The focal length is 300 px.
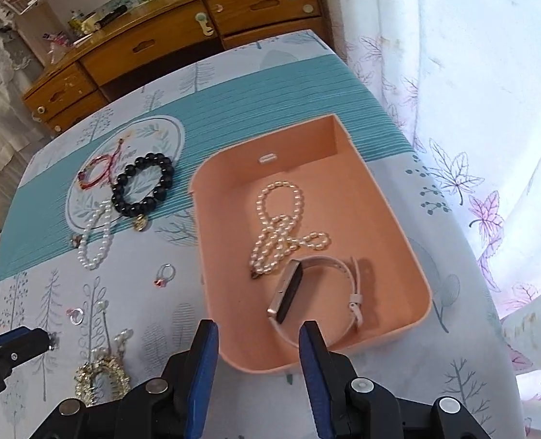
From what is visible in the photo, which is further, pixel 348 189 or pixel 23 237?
pixel 23 237

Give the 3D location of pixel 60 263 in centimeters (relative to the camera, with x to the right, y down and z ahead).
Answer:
(-26.2, 4.7, 29.9)

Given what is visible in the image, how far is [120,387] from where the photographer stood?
0.196 metres

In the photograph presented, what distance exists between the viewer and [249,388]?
0.592 feet

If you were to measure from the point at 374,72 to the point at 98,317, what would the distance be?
2.420 feet

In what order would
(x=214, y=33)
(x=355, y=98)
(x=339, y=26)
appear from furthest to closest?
(x=214, y=33)
(x=339, y=26)
(x=355, y=98)

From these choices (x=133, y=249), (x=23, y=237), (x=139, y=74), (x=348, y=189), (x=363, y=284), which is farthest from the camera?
(x=139, y=74)

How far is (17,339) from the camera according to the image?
137 mm

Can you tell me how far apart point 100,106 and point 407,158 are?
1.158m

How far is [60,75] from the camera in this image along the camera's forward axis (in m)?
0.817

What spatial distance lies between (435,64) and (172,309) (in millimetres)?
391

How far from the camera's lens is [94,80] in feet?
2.905

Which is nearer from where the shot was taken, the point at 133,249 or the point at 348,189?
the point at 348,189

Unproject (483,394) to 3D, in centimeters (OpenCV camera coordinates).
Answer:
(14.9, 11.1, 13.5)

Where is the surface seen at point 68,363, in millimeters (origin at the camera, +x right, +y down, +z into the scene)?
(-206, 139, 221)

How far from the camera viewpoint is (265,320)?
0.670ft

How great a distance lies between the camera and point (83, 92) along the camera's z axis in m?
0.908

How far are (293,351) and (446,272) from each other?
0.419 feet

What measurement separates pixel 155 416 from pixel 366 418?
0.055m

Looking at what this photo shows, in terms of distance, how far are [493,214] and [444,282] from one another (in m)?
0.263

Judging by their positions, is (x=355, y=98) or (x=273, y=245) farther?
(x=355, y=98)

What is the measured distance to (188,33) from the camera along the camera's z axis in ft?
2.672

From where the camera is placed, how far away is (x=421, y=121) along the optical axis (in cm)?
38.4
